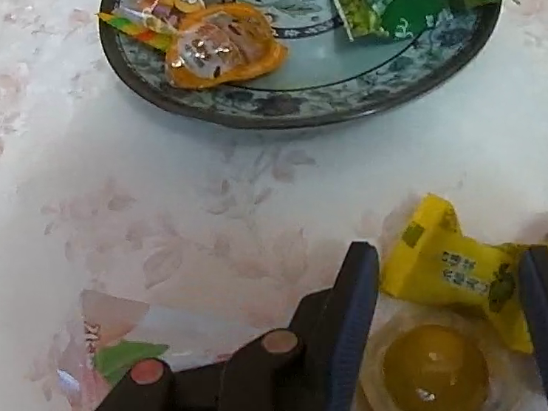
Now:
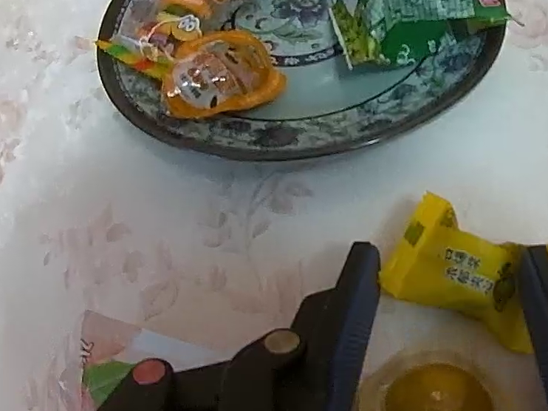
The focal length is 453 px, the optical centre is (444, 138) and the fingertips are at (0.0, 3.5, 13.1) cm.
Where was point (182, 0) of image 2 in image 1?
out of view
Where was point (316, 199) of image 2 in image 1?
[317, 167]
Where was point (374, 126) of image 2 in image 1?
[373, 97]
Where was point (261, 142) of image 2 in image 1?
[264, 111]
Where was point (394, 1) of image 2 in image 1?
out of view
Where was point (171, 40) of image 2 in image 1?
[174, 11]
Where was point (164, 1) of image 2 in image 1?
out of view
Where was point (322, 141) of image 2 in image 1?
[323, 110]
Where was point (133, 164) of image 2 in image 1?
[136, 134]
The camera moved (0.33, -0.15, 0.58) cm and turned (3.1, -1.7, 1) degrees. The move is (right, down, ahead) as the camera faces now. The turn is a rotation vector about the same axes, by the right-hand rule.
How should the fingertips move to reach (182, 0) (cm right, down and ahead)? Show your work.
Same point in image 1: out of view, so can't triangulate
Depth by eye ~ 14.6 cm
Right of the camera ~ -10.0 cm
Down from the camera ~ -5.3 cm
From the fingertips = (right, down, depth) - fingertips = (-10.0, -5.3, 14.6) - (0.0, 3.5, 13.1) = (-10.0, -8.8, 1.5) cm
Would the fingertips close on that exact spot? no
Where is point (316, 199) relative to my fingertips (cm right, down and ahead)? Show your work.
Same point in image 1: (317, 167)
Lens distortion: small
With the camera's turn undone = (317, 167) rotated by (-3.1, 1.7, -1) degrees = (332, 193)
Disparity in x = 332 - 316 = 16 px
Pixels from centre = 332 - 444 = -112 px
Depth = (focal length * move right - pixels from centre * move ahead) / disparity = (453 * 0.33 - (-112) * 0.58) / 16 = (149.49 - (-64.96)) / 16 = 214.45 / 16 = 13.4 cm
Right of the camera = (x - centre x) * depth / focal length = (316 - 444) * 13.4 / 453 = -3.8 cm
Down from the camera = (y - centre y) * depth / focal length = (199 - 138) * 13.4 / 453 = 1.8 cm
From the fingertips = (right, down, depth) - fingertips = (-3.8, 1.8, 13.4) - (0.0, 3.5, 13.1) = (-3.8, -1.7, 0.3) cm
Would the fingertips close on that exact spot? maybe
